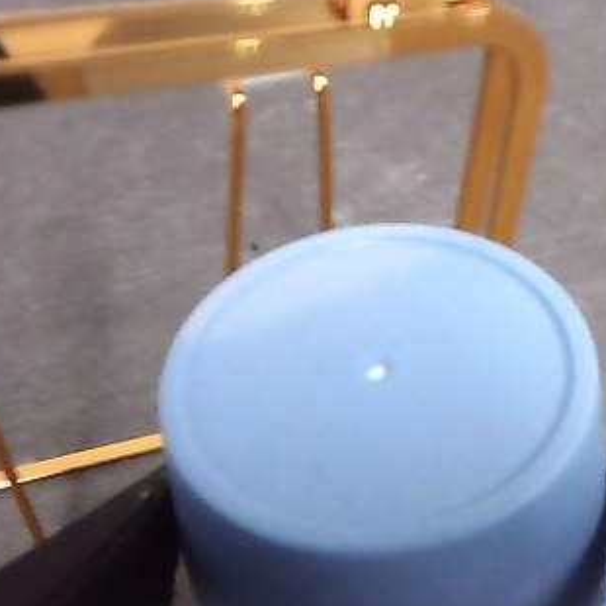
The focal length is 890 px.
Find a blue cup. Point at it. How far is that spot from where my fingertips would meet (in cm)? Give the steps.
Where the fingertips would meet: pixel (393, 493), depth ≈ 13.3 cm
Blue cup: pixel (382, 391), depth ≈ 10.6 cm
Ahead = object depth - fingertip depth = 10.6 - 13.3 = -2.7 cm
Right of the fingertips ≈ -0.1 cm
Down from the fingertips ≈ -1.8 cm
Straight-line distance = sqrt(ahead^2 + right^2 + down^2) = sqrt((-2.7)^2 + (-0.1)^2 + (-1.8)^2) = 3.2 cm
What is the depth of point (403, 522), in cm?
9.5
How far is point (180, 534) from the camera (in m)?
0.117
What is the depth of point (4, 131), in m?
0.428
